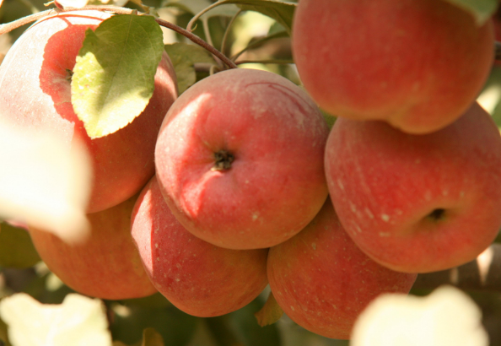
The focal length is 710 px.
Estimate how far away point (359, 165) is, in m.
0.268
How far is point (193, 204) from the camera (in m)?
0.292
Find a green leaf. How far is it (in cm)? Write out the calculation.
Pixel: (115, 72)
Edges: (89, 136), (139, 16)
Size in pixels = √((139 - 89)² + (136 - 16)²) = 130 px
Real size ≈ 5.7 cm
Depth = focal length × real size / size in pixels = 710 × 5.7 / 130 = 31.1 cm
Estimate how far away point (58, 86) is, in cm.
32.9
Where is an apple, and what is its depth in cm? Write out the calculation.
Pixel: (243, 159)
Edges: (239, 69), (246, 248)
Size in pixels = √((246 - 239)² + (248 - 69)²) = 179 px
Real size ≈ 7.3 cm
Depth = focal length × real size / size in pixels = 710 × 7.3 / 179 = 29.0 cm
